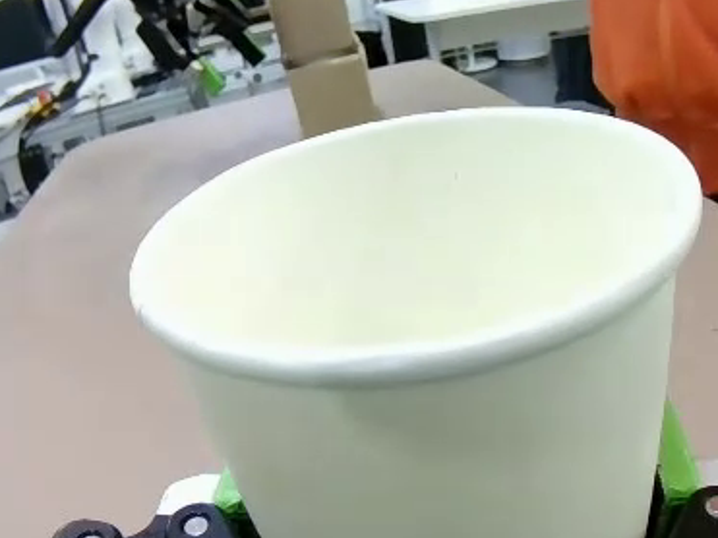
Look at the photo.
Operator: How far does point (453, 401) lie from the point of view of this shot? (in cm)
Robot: Roughly 7.0 cm
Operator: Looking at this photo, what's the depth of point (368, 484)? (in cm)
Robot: Roughly 7.8 cm
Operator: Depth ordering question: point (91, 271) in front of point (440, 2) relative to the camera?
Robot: Yep
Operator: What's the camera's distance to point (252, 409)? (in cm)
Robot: Roughly 7.9 cm
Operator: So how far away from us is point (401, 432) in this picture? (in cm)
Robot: Roughly 7.2 cm
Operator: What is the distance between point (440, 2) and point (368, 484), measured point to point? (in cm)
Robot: Roughly 203.4 cm
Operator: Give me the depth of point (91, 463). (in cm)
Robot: Roughly 32.8 cm
